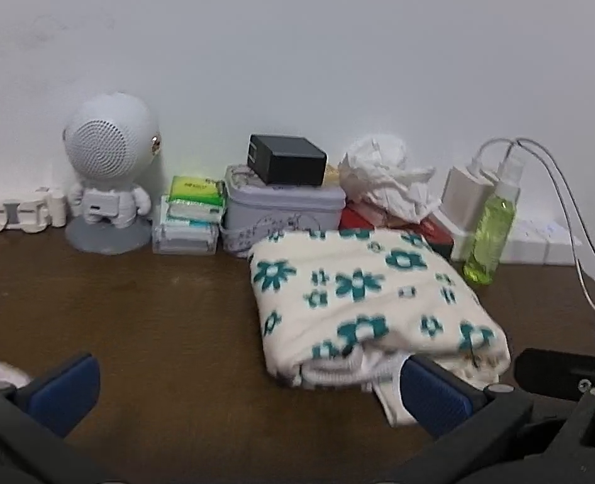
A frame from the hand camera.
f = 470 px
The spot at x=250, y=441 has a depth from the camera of 23.0cm.
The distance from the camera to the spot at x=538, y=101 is 45.9cm.
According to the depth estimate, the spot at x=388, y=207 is 41.0cm from the camera.
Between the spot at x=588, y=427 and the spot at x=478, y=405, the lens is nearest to the spot at x=588, y=427.
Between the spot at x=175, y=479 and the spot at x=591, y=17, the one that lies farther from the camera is the spot at x=591, y=17.
